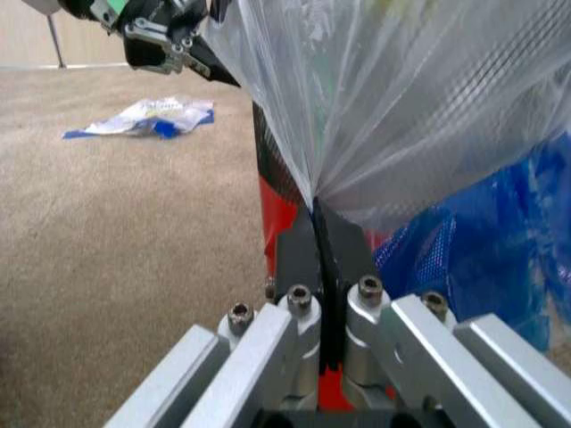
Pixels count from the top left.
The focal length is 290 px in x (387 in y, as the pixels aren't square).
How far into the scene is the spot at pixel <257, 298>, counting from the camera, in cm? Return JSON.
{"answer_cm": 37.5}
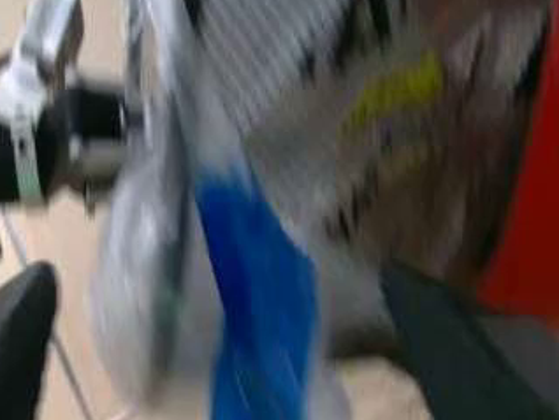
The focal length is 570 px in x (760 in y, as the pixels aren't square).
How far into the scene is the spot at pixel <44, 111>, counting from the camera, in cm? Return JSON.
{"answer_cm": 30.9}
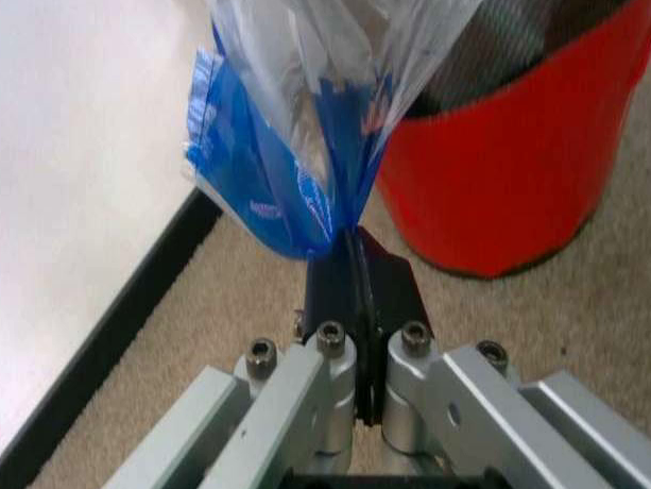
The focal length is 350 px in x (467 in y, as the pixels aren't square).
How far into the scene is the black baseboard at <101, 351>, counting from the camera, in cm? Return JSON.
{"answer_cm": 43.6}
